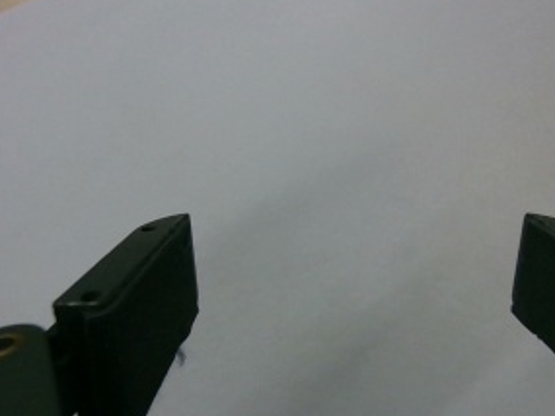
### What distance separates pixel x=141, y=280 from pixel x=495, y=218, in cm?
About 14.6 centimeters

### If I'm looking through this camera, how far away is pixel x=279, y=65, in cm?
About 24.7 centimeters

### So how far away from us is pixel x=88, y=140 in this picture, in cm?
About 24.2 centimeters

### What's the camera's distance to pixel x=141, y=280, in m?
About 0.076 meters

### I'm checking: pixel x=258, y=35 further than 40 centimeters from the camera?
No

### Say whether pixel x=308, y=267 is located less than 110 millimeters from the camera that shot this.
No

